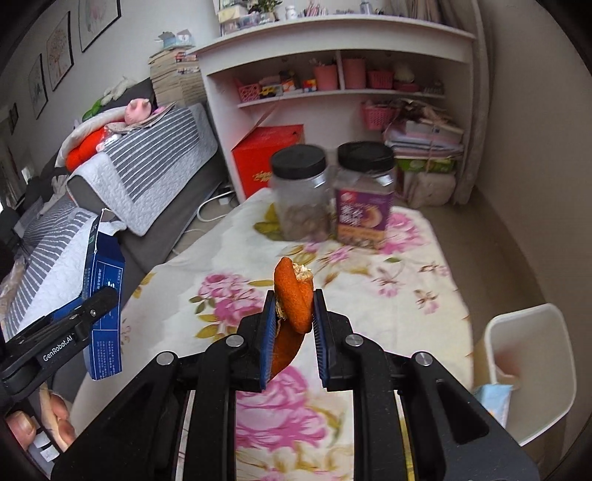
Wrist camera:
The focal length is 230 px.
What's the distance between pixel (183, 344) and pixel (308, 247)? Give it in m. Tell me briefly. Looks like 0.278 meters.
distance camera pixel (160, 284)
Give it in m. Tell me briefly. Approximately 0.409 meters.
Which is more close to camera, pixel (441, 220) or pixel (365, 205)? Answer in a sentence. Pixel (365, 205) is nearer.
